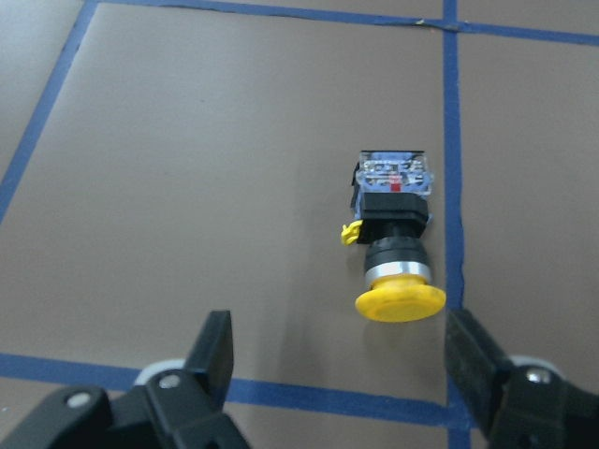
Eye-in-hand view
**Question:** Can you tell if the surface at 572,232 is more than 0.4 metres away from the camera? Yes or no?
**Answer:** no

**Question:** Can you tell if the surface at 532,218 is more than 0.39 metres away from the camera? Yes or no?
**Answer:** no

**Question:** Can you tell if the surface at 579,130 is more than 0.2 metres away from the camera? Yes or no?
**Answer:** yes

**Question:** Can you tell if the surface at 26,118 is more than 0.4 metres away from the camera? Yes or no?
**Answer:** no

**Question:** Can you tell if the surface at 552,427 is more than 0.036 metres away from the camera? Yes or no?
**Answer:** yes

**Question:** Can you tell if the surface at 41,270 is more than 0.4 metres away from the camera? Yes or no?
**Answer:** no

